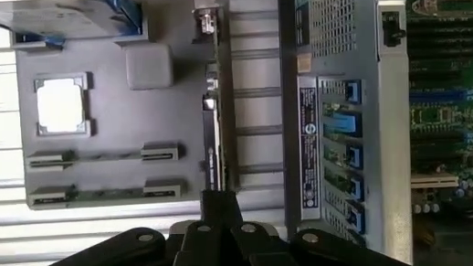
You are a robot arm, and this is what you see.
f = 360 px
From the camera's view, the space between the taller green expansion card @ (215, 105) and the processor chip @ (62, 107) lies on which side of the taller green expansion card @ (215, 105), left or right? left
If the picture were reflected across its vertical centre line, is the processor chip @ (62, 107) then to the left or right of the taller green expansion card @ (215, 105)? right
